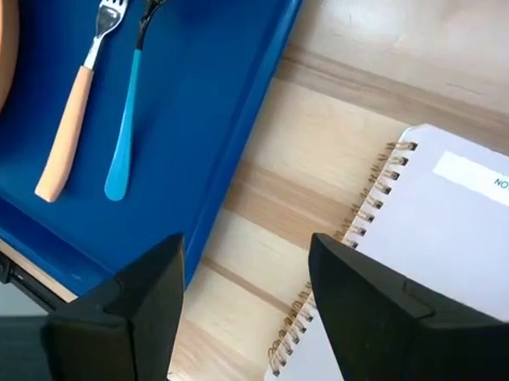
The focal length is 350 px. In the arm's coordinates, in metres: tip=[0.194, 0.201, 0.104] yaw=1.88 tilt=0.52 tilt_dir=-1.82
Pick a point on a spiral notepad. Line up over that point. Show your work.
Spiral notepad: pixel (448, 262)
Spot straight below the gripper: (319, 204)
Error right in the picture ≈ 0.070 m
Error up in the picture ≈ -0.027 m
Picture right, in the arm's axes = (cos(yaw), sin(yaw)) = (cos(1.88), sin(1.88)) = (-0.304, 0.953)
Picture up, in the arm's axes = (-sin(yaw), cos(yaw)) = (-0.953, -0.304)
Move = error right × picture right + error up × picture up = 0.070 × (-0.304, 0.953) + (-0.027) × (-0.953, -0.304) = (0.004, 0.075) m
New position = tip + move = (0.194, 0.201) + (0.004, 0.075) = (0.198, 0.276) m
Distance to move = √(0.004² + 0.075²) = 0.075 m
Lined up to begin with (within 0.02 m)? 0.075 ≥ 0.02, so no
